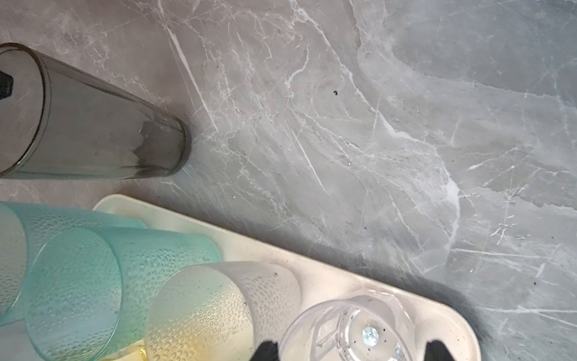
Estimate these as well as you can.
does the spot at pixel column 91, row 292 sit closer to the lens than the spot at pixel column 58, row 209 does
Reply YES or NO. YES
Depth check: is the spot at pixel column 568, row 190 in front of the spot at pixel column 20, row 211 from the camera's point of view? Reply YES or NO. YES
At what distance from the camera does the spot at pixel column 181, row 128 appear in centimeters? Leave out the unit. 37.4
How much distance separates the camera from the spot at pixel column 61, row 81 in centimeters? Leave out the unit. 25.4
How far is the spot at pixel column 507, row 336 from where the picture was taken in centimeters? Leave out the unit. 23.9
